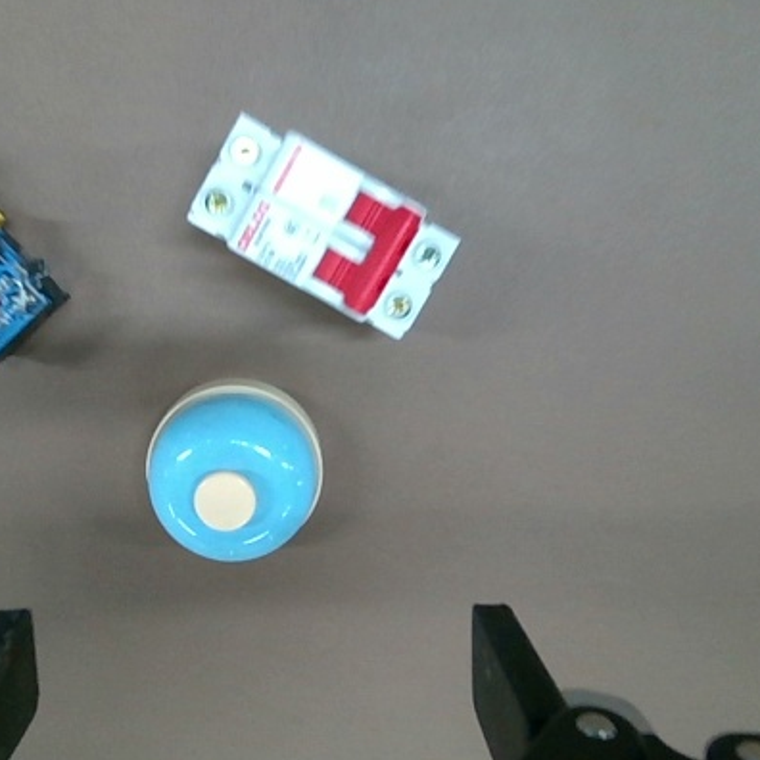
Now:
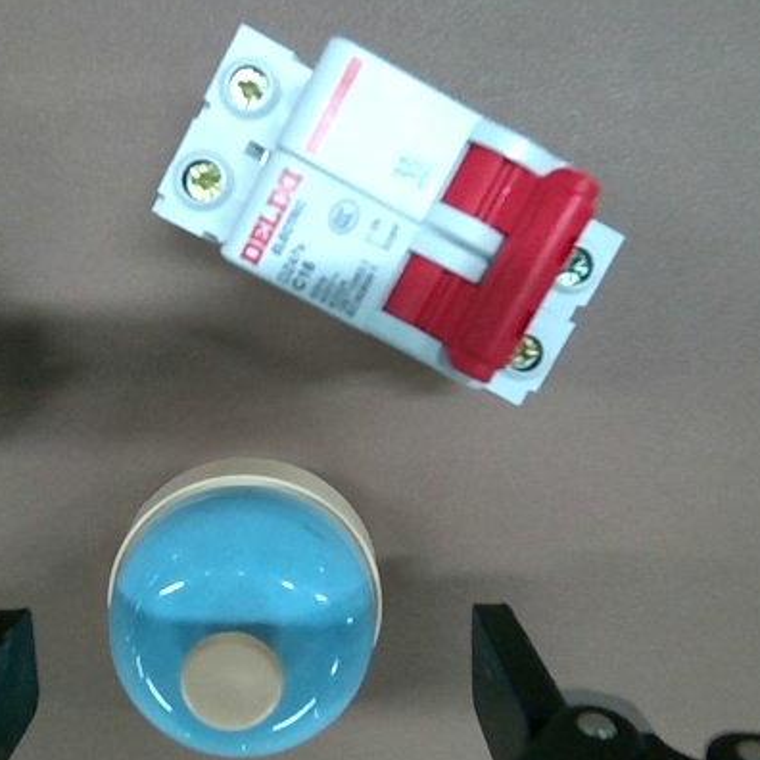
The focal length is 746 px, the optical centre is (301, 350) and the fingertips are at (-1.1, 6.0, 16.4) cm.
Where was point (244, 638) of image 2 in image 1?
[233, 476]
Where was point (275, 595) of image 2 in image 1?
[252, 455]
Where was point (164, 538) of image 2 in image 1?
[184, 421]
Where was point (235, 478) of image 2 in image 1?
[229, 388]
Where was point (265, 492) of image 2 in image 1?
[247, 396]
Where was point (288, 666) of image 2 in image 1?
[259, 495]
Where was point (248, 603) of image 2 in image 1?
[236, 458]
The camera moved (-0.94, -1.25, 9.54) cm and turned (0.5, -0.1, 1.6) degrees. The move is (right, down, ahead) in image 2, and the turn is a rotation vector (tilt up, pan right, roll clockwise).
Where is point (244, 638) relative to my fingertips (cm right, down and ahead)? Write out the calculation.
Same point in image 1: (233, 476)
Lens distortion: small
With the camera's turn undone = (233, 476) rotated by (-0.5, 0.1, -1.6) degrees = (238, 485)
Shift in y = 485 - 638 = -153 px
Pixels from centre = 485 - 350 = 135 px
Depth = (focal length · move down - pixels from centre · move ahead) / shift = (746 · (-1.25) - 135 · 9.54) / (-153) = (-932.5 - 1287.9) / (-153) = -2220.4 / (-153) = 14.5 cm
Right of the camera = (x - centre x) · depth / focal length = (244 - 301) · 14.5 / 746 = -1.1 cm
Down from the camera = (y - centre y) · depth / focal length = (638 - 350) · 14.5 / 746 = 5.6 cm
From the fingertips = (right, down, depth) - fingertips = (-1.1, 5.6, 14.5) - (-1.1, 6.0, 16.4) = (0.0, -0.4, -1.9) cm
Between the fingers? yes
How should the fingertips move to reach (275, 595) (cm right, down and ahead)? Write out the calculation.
Same point in image 1: (252, 455)
Lens distortion: small
With the camera's turn undone = (252, 455) rotated by (-0.5, 0.1, -1.6) degrees = (256, 463)
Shift in y = 463 - 595 = -132 px
Pixels from centre = 463 - 350 = 113 px
Depth = (focal length · move down - pixels from centre · move ahead) / shift = (746 · (-1.25) - 113 · 9.54) / (-132) = (-932.5 - 1078.02) / (-132) = -2010.52 / (-132) = 15.2 cm
Right of the camera = (x - centre x) · depth / focal length = (275 - 301) · 15.2 / 746 = -0.5 cm
Down from the camera = (y - centre y) · depth / focal length = (595 - 350) · 15.2 / 746 = 5.0 cm
From the fingertips = (right, down, depth) - fingertips = (-0.5, 5.0, 15.2) - (-1.1, 6.0, 16.4) = (0.6, -1.0, -1.2) cm
Between the fingers? maybe
